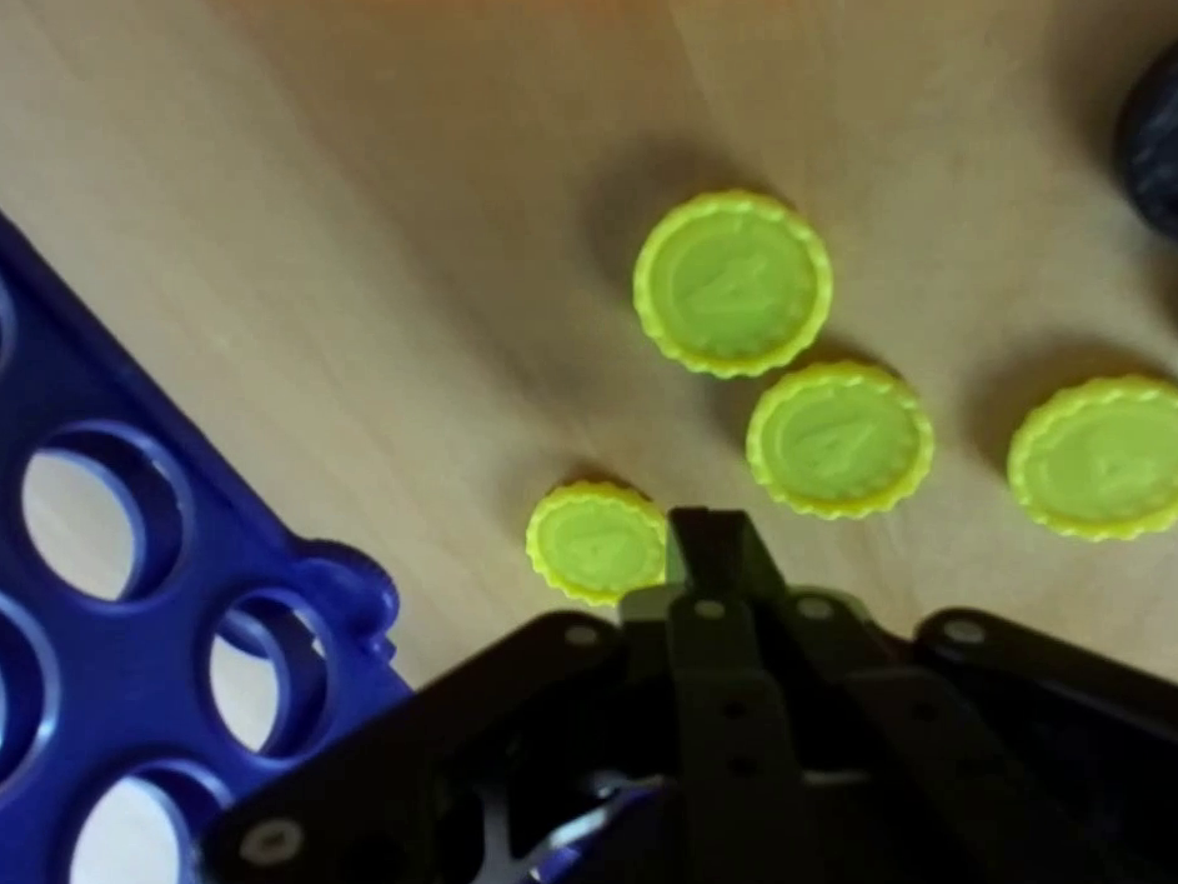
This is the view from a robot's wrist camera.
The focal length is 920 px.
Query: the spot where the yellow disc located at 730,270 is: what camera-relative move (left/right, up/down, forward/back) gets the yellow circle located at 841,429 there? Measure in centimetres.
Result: left by 2.2 cm, up by 2.5 cm, back by 1.2 cm
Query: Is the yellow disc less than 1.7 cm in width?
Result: no
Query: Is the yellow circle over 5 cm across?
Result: no
